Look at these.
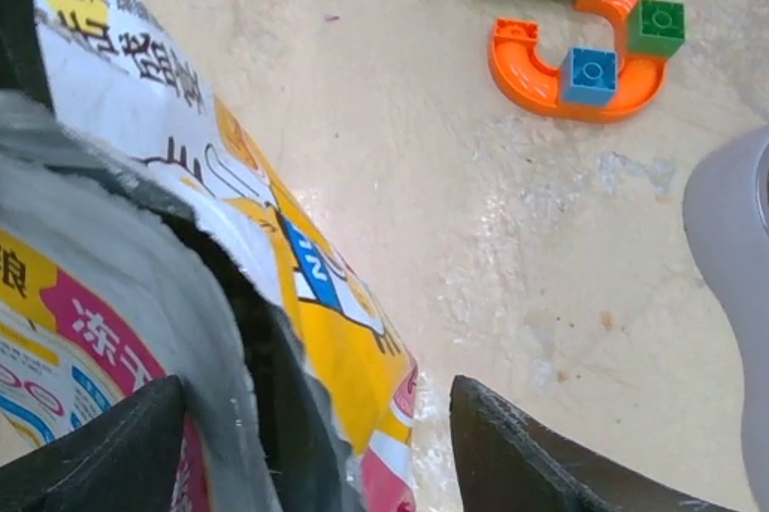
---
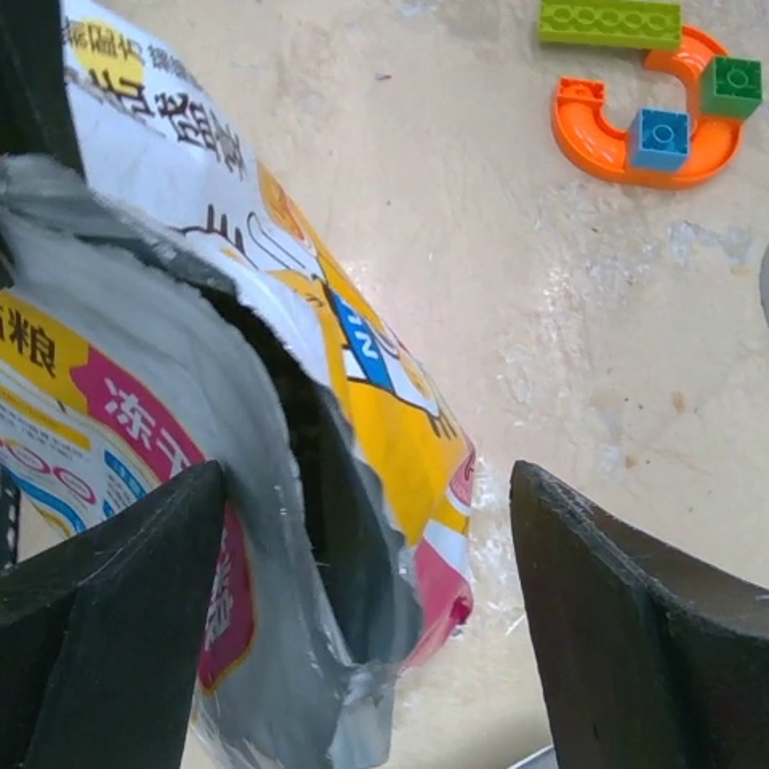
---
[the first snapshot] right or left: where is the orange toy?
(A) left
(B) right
(B)

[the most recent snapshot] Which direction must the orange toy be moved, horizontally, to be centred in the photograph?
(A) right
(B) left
(B)

